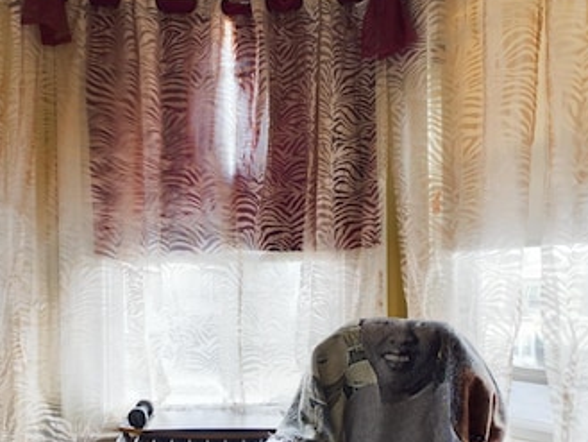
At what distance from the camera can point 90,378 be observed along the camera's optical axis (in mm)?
1884

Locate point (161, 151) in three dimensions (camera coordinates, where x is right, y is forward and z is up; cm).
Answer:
(-55, 204, 27)

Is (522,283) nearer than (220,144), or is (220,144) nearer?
(522,283)

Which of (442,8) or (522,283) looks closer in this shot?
(522,283)

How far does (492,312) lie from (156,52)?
1.61 m

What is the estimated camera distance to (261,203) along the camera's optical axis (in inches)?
81.3

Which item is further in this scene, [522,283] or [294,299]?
[294,299]

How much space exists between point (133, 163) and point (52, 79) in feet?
1.60

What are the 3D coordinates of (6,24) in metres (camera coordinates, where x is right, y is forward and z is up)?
(-1.09, 1.89, 0.73)

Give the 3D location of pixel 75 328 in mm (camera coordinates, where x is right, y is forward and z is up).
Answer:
(-897, 1921, -440)

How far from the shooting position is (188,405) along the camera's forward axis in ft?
6.48

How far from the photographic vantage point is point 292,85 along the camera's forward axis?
2.13 meters

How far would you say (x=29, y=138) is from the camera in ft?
6.15

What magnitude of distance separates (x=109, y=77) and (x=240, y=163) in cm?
64

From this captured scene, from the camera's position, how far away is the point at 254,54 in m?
2.14

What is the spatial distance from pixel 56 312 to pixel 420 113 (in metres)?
1.65

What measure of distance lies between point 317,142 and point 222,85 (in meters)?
0.45

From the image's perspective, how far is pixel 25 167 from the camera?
1.85 metres

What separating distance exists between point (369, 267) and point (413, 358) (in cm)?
57

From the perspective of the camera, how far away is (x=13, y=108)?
1828 mm

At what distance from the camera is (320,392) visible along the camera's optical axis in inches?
60.4
